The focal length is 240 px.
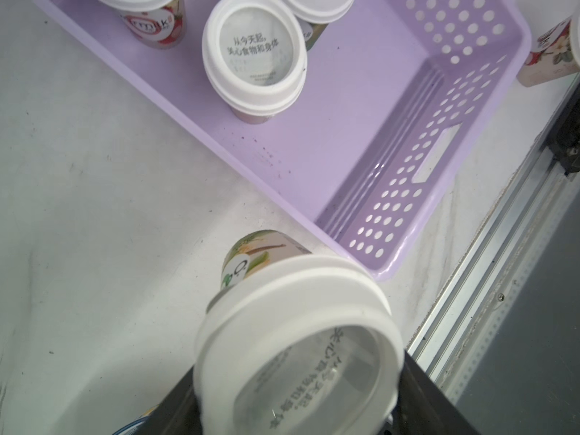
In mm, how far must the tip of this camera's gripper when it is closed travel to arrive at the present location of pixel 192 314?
171

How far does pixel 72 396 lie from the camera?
216mm

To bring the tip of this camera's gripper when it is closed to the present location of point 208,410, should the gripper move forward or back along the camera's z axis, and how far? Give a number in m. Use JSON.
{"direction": "back", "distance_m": 0.031}

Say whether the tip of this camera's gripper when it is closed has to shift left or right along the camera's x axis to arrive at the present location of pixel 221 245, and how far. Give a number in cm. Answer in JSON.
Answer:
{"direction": "left", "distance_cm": 6.8}

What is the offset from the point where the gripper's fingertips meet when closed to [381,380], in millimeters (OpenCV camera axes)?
(27, -1, -16)

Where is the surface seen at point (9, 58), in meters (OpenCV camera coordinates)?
(-0.214, -0.113, 0.193)

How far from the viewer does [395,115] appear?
0.272m

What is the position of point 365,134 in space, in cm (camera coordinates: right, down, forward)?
(8.3, -8.5, 26.4)

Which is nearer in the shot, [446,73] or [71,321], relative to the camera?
[71,321]

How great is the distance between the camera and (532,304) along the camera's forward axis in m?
0.340

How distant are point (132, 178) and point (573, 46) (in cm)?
46.1

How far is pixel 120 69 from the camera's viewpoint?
0.143m

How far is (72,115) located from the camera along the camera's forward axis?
0.670 feet

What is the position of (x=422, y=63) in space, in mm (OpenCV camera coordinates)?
(153, -166, 278)

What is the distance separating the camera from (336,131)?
0.256m

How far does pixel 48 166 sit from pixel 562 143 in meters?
0.595

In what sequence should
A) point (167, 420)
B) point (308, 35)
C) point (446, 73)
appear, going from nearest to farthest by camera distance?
point (167, 420), point (308, 35), point (446, 73)

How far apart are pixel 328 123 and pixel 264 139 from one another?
7.0 centimetres

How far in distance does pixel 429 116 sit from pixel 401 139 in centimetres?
3.7

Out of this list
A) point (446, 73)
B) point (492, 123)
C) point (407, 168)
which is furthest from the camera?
point (492, 123)

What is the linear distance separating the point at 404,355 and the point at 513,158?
380mm

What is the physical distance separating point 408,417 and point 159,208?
0.223 metres

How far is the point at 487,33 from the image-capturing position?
0.227 metres

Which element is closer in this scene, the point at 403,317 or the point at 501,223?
the point at 403,317

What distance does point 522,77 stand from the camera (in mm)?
310

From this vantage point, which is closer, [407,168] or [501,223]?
[407,168]

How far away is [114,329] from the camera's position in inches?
8.65
